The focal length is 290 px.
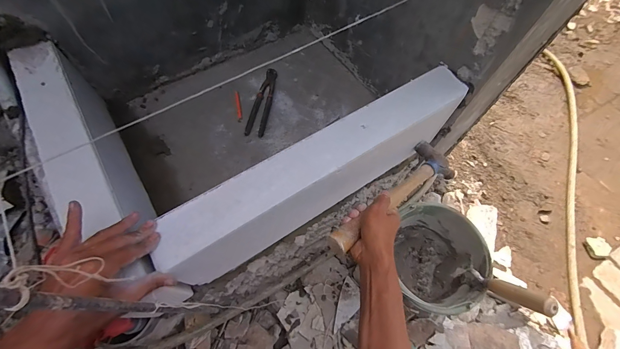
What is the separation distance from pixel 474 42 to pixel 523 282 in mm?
816

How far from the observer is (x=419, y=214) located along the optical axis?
28.85 inches

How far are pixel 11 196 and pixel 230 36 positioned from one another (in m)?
0.608

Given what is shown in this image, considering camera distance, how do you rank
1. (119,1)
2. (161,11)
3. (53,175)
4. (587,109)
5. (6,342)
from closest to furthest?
(6,342), (53,175), (119,1), (161,11), (587,109)

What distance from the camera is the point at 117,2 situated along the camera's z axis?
568mm

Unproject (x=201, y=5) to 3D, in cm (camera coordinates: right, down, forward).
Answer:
(-25.5, -39.7, 68.0)

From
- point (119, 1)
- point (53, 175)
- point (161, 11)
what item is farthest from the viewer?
point (161, 11)

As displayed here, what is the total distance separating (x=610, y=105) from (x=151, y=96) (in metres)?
1.766

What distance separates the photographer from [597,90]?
126.1 centimetres

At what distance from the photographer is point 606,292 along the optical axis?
91.6 centimetres

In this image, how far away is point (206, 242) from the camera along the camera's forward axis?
0.402m

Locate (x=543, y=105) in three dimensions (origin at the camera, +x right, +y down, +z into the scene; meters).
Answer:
(0.988, -0.293, 1.226)

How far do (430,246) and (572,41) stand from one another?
1.376m

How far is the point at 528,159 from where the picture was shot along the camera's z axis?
1.138 metres

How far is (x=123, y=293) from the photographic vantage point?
0.346 m

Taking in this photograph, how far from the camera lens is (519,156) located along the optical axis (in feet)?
3.746

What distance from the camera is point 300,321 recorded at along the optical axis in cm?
74.8

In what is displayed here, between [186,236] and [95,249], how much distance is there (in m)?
0.103

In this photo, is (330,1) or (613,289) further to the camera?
(613,289)

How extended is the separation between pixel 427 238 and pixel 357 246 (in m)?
0.396

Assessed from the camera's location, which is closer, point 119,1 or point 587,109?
point 119,1

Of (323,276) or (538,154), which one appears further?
(538,154)

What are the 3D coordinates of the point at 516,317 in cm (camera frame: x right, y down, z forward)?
(54.8, 38.0, 76.8)
